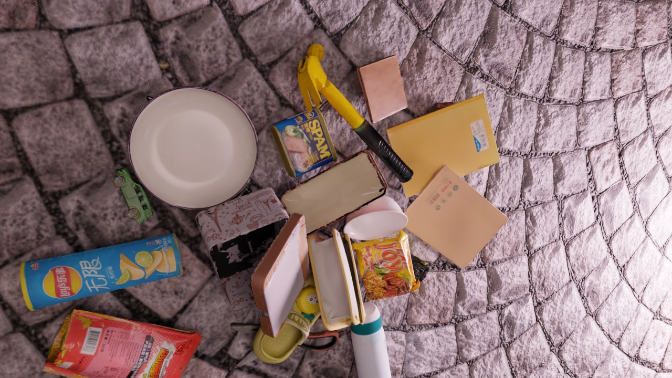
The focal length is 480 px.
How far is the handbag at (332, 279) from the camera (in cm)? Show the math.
Endpoints: (332, 230), (351, 326)
Physical span ≈ 17.4 cm
Span in pixels = √((351 − 332)² + (326 − 230)²) = 98 px
Depth = focal length × physical span / span in pixels = 480 × 17.4 / 98 = 85.2 cm
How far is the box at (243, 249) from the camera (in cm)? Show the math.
Endpoints: (229, 200), (279, 329)
Physical span ≈ 21.2 cm
Span in pixels = √((279 − 229)² + (329 − 200)²) = 138 px
Depth = focal length × physical span / span in pixels = 480 × 21.2 / 138 = 73.7 cm
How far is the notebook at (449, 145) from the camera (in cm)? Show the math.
Endpoints: (393, 149), (488, 114)
Physical span ≈ 19.9 cm
Span in pixels = √((488 − 393)² + (149 − 114)²) = 101 px
Depth = focal length × physical span / span in pixels = 480 × 19.9 / 101 = 94.6 cm
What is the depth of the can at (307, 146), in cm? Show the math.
Endpoints: (293, 116), (314, 169)
Physical span ≈ 9.7 cm
Span in pixels = √((314 − 293)² + (169 − 116)²) = 57 px
Depth = focal length × physical span / span in pixels = 480 × 9.7 / 57 = 81.7 cm
